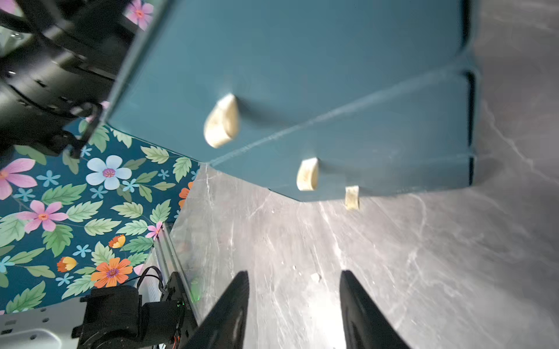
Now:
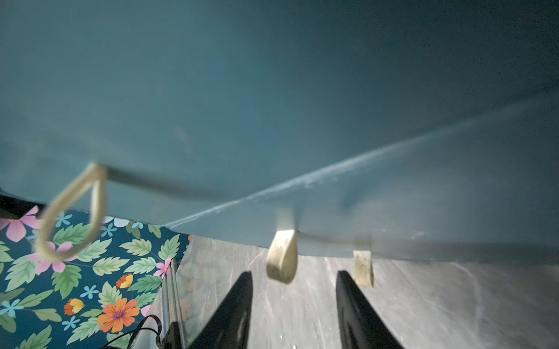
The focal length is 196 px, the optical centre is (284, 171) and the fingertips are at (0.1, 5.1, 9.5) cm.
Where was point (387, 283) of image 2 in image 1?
[367, 213]
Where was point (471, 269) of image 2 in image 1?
[422, 197]
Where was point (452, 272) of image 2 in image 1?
[409, 200]
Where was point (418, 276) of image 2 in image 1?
[387, 205]
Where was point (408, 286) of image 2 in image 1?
[380, 212]
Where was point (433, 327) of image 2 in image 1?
[395, 235]
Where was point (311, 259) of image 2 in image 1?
[308, 205]
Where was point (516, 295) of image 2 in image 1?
[445, 208]
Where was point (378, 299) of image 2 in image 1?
[360, 224]
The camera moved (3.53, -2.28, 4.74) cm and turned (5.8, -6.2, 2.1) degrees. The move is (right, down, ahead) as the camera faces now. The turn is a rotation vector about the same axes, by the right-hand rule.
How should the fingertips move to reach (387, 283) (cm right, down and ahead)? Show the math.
Same point in image 1: (367, 213)
Lens distortion: small
Corrected for the turn = (367, 213) rotated by (-5.8, 6.2, -2.1) degrees = (398, 234)
Parallax in y = 234 − 283 = -49 px
Pixels from centre = 234 − 171 = 63 px
Depth = (focal length × move down − pixels from centre × move ahead) ÷ parallax = (196 × (-2.28) − 63 × 4.74) ÷ (-49) = (-446.88 − 298.62) ÷ (-49) = -745.5 ÷ (-49) = 15.2 cm
Right of the camera ≈ 8.0 cm
Down from the camera ≈ 8.1 cm
Offset = (right, down, depth) − fingertips = (8.0, 8.1, 15.2) − (0.1, 5.1, 9.5) = (7.9, 3.0, 5.7) cm
Between the fingers? no
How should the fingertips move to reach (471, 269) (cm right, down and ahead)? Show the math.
Same point in image 1: (422, 197)
Lens distortion: small
Corrected for the turn = (422, 197) rotated by (-5.8, 6.2, -2.1) degrees = (461, 215)
Parallax in y = 215 − 269 = -54 px
Pixels from centre = 215 − 171 = 44 px
Depth = (focal length × move down − pixels from centre × move ahead) ÷ parallax = (196 × (-2.28) − 44 × 4.74) ÷ (-54) = (-446.88 − 208.56) ÷ (-54) = -655.44 ÷ (-54) = 12.1 cm
Right of the camera ≈ 11.6 cm
Down from the camera ≈ 5.7 cm
Offset = (right, down, depth) − fingertips = (11.6, 5.7, 12.1) − (0.1, 5.1, 9.5) = (11.5, 0.6, 2.6) cm
Between the fingers? no
